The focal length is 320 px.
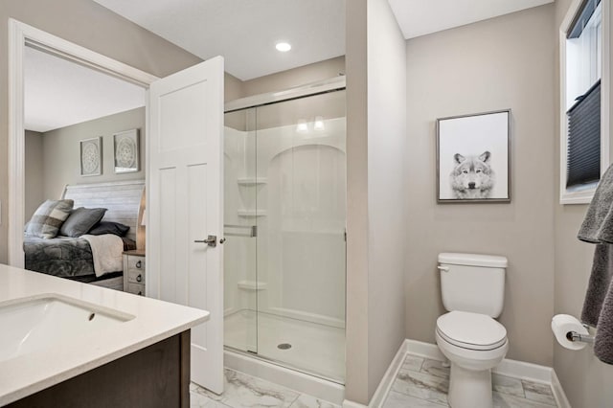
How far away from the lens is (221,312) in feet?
6.41

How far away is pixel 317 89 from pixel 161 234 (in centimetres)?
149

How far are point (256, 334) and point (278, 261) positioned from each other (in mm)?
604

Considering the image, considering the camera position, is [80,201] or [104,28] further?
[80,201]

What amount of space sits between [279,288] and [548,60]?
8.19 ft

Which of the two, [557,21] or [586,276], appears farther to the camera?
[557,21]

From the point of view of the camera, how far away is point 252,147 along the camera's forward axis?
273 cm

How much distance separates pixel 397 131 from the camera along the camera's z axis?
2.23 metres

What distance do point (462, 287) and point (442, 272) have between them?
15 cm

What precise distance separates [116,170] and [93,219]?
795 millimetres

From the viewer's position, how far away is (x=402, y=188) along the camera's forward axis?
2.37m

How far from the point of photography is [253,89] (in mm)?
3311

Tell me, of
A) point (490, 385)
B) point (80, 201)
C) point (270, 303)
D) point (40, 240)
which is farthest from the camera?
point (80, 201)

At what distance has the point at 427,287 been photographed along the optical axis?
2.39 m

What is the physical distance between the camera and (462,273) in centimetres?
212

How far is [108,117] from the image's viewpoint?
4.50m

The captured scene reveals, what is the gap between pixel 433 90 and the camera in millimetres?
2354

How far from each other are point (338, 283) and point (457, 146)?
4.25 ft

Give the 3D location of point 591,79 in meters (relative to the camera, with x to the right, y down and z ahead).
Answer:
(1.34, -0.58, 1.52)

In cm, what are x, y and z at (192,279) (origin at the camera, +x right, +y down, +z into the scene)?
(-72, 48, 206)

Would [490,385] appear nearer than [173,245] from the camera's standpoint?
Yes

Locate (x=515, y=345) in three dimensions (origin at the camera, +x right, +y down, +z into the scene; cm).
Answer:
(138, 93, 213)

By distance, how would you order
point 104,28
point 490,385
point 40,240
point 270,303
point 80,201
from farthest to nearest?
point 80,201 > point 40,240 > point 270,303 > point 104,28 > point 490,385
